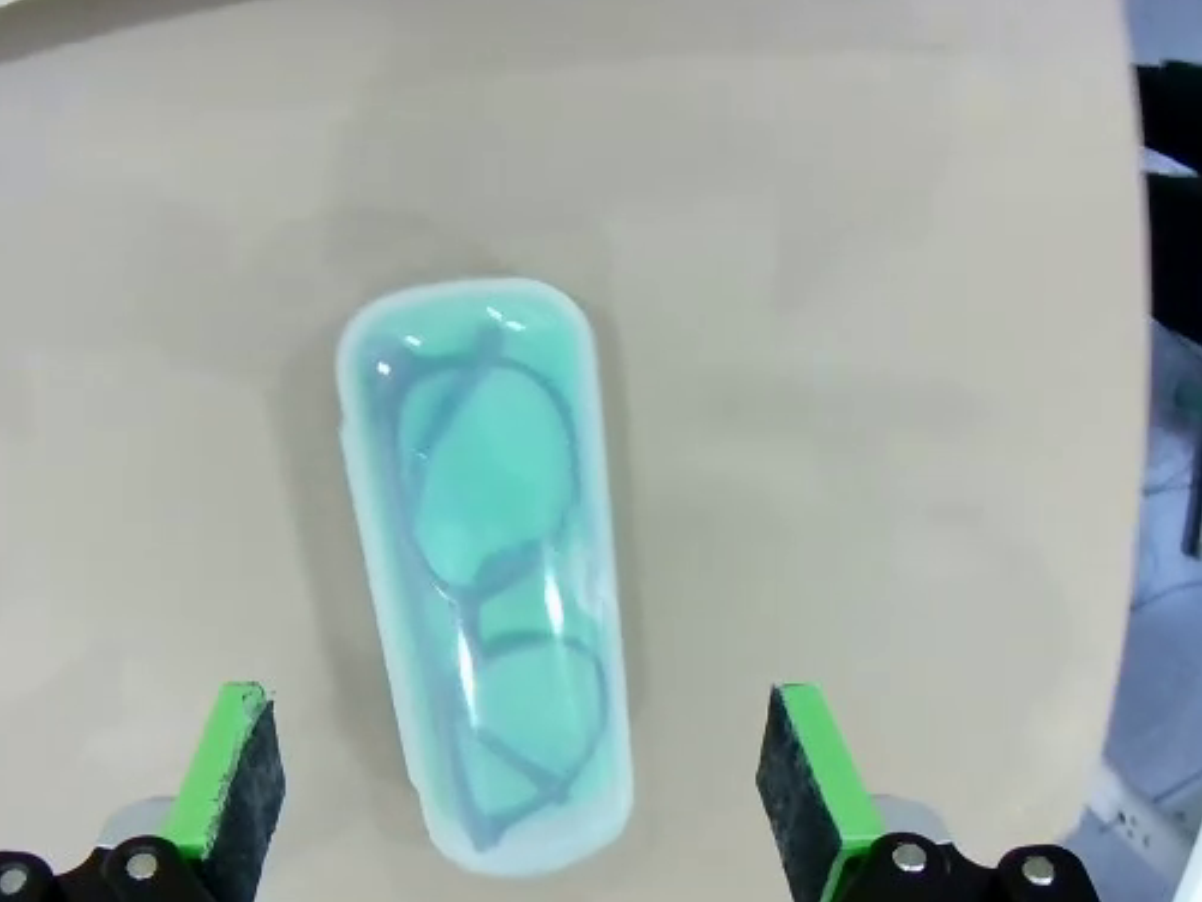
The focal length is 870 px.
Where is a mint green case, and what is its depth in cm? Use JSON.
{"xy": [469, 380], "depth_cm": 20.0}
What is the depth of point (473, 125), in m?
0.202
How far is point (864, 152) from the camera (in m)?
0.224
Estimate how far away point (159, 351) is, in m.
0.200
